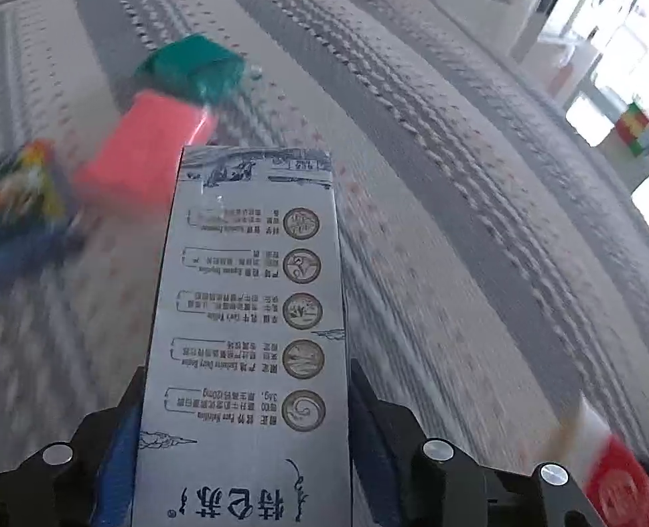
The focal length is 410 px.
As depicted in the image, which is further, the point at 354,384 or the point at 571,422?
the point at 571,422

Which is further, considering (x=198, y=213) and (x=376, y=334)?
(x=376, y=334)

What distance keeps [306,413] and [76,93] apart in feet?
0.666

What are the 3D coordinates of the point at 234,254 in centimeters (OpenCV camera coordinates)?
(-2.3, -0.2, 10.5)

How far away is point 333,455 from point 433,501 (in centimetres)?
3.1

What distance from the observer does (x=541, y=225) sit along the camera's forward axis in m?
0.229

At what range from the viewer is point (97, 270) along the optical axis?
5.38 inches

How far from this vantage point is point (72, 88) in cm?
18.3

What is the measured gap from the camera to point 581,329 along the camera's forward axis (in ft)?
0.644

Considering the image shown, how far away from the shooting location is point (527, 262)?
20.6 centimetres

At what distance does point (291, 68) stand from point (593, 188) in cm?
25.9

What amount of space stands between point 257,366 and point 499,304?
13.4 centimetres

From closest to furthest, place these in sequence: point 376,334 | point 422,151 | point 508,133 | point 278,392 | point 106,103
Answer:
point 278,392 < point 376,334 < point 106,103 < point 422,151 < point 508,133

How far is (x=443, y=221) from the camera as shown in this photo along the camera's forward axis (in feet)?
0.659

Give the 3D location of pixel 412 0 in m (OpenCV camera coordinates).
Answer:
(0.109, -0.285, 0.379)

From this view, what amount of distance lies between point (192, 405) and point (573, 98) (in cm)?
52.3

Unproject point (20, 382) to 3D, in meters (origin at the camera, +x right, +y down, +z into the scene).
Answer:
(-0.101, 0.041, 0.106)

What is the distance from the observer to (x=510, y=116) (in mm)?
292

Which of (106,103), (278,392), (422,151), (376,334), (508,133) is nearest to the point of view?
(278,392)

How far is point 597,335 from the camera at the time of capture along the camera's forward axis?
19.9cm

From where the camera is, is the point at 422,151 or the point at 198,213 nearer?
the point at 198,213

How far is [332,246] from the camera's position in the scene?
0.115m

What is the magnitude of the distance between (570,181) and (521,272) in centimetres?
13.4
